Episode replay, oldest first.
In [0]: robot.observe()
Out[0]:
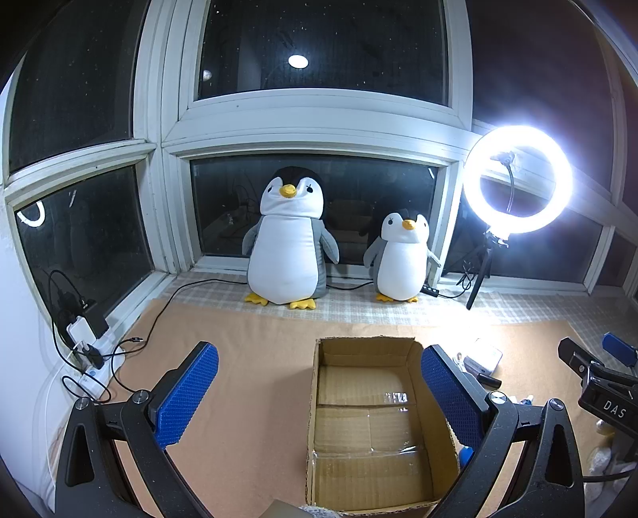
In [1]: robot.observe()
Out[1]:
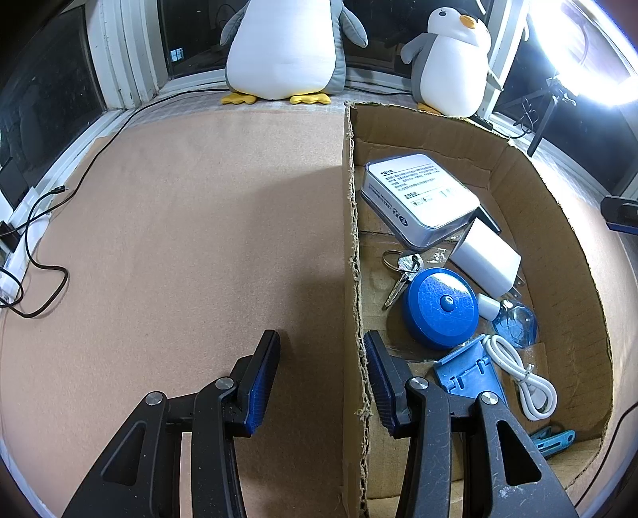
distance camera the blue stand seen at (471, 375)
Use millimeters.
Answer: 109 millimeters
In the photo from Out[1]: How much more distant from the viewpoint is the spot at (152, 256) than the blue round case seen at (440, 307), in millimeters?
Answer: 26 millimeters
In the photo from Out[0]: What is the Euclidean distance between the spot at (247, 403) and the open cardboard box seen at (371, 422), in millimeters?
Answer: 184 millimeters
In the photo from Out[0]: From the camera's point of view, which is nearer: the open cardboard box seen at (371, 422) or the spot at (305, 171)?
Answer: The open cardboard box seen at (371, 422)
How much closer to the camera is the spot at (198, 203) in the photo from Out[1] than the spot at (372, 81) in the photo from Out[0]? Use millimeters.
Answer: 228 millimeters
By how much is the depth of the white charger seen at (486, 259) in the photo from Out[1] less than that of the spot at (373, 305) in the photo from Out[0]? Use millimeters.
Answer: 419 millimeters
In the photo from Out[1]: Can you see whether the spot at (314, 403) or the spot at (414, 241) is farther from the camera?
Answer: The spot at (414, 241)
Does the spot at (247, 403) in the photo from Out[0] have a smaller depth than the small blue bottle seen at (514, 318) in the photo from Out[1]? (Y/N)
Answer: N
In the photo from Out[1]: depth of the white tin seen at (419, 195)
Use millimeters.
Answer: 146 millimeters
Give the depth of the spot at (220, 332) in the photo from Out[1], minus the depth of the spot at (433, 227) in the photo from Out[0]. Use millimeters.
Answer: -438 millimeters
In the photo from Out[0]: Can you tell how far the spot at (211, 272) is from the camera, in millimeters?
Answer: 641 millimeters
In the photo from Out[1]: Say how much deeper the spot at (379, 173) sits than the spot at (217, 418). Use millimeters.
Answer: 93 millimeters
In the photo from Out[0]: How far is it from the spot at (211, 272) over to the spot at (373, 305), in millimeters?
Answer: 443 millimeters
